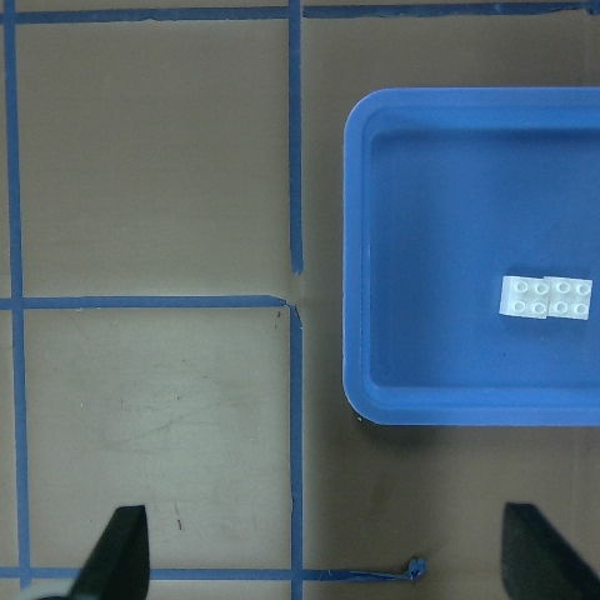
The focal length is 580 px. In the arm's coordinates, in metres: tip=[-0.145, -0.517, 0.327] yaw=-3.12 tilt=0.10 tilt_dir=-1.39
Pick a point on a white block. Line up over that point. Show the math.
White block: at (525, 294)
Where the gripper would land: (308, 365)
Error right in the picture ≈ 0.176 m
Error up in the picture ≈ 0.056 m
Picture right, in the arm's axes = (cos(yaw), sin(yaw)) = (cos(-3.12), sin(-3.12)) = (-1.000, -0.022)
Picture up, in the arm's axes = (-sin(yaw), cos(yaw)) = (0.022, -1.000)
Move = error right * picture right + error up * picture up = 0.176 * (-1.000, -0.022) + 0.056 * (0.022, -1.000) = (-0.175, -0.060) m
Goal = tip + move = (-0.145, -0.517) + (-0.175, -0.060) = (-0.320, -0.577) m
Distance to move = sqrt((-0.175)^2 + (-0.060)^2) = 0.185 m
Lined up to begin with (within 0.02 m)? 0.185 >= 0.02, so no
